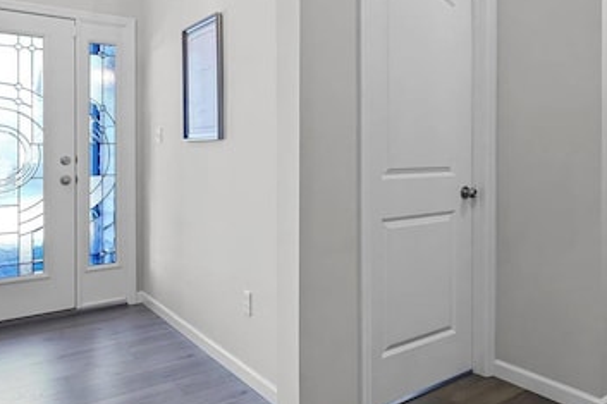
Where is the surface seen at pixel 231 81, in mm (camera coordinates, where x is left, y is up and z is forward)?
(360, 617, 2657)

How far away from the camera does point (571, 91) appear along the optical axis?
2.15 m

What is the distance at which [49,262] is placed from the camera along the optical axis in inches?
147

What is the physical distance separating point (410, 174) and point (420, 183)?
0.07m

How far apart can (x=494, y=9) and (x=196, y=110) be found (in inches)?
67.0

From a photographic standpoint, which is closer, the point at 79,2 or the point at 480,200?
the point at 480,200

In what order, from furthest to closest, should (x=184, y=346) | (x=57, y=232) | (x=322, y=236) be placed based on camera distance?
(x=57, y=232), (x=184, y=346), (x=322, y=236)

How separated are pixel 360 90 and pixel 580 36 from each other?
100 centimetres

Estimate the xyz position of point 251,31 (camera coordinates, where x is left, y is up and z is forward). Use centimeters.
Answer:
(24, 81, 245)

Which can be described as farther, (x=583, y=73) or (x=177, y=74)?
(x=177, y=74)

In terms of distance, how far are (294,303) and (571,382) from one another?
130 cm

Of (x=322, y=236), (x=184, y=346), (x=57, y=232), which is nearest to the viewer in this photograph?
(x=322, y=236)

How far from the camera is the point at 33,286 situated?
12.1 ft

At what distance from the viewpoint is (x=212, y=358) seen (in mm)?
2970

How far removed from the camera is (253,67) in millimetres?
2455

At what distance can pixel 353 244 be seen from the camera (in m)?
2.06

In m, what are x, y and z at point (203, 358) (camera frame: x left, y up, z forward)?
(0.53, -0.84, 2.98)

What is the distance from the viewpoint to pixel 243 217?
263 cm

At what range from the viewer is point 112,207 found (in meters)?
3.92

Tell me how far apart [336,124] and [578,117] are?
107 centimetres

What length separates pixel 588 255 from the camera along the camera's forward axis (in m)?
2.15

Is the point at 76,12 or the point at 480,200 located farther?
the point at 76,12

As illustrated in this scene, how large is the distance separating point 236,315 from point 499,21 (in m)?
1.97
